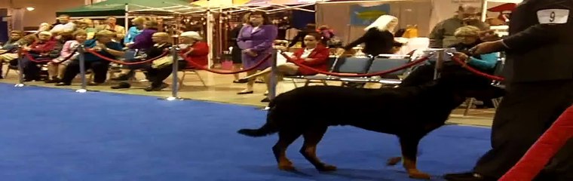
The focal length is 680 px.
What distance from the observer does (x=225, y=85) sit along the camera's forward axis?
39.1ft

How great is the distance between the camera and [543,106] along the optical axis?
11.6 ft

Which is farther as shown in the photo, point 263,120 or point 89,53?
point 89,53

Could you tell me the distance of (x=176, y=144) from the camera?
5500 millimetres

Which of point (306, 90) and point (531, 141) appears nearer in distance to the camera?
point (531, 141)

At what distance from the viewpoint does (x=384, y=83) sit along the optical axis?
781cm

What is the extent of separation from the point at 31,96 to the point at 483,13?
6609 millimetres

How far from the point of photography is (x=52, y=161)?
4.69 m

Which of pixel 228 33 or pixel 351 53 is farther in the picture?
pixel 228 33

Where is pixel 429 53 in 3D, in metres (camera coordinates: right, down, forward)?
(1.41, -0.36, 6.71)

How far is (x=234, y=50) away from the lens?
525 inches

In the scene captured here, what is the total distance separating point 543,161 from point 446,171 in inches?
90.8

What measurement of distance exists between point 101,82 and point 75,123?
512cm

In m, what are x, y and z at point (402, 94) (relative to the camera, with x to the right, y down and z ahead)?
(0.71, 0.03, 4.20)

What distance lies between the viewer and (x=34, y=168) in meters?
4.44

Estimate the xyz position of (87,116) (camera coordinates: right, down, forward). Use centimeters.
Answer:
(-214, 28, 730)

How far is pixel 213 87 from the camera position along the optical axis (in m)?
11.4

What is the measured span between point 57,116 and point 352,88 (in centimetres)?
413

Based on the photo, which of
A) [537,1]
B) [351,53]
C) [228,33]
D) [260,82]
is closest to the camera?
[537,1]

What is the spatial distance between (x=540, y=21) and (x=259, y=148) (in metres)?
2.52

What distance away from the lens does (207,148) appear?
209 inches

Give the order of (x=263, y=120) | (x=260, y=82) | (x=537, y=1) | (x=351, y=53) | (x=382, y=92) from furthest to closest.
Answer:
(x=260, y=82) → (x=351, y=53) → (x=263, y=120) → (x=382, y=92) → (x=537, y=1)

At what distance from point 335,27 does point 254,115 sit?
6242 mm
